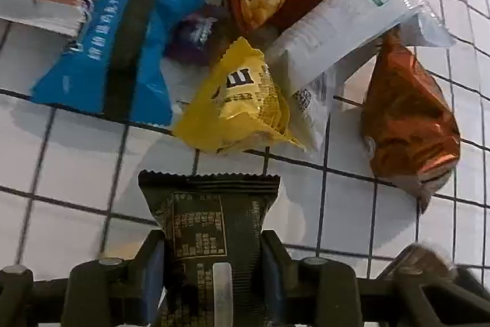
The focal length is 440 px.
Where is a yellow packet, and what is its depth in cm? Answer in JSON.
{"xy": [240, 104], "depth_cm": 18.6}
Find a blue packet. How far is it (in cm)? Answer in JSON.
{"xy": [112, 52], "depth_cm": 18.4}
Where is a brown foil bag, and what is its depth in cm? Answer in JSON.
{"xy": [404, 116], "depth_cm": 21.0}
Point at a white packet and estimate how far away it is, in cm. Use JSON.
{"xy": [339, 28], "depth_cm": 20.0}
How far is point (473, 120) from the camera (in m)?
0.294
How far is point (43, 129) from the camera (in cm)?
19.6
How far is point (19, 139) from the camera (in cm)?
19.1
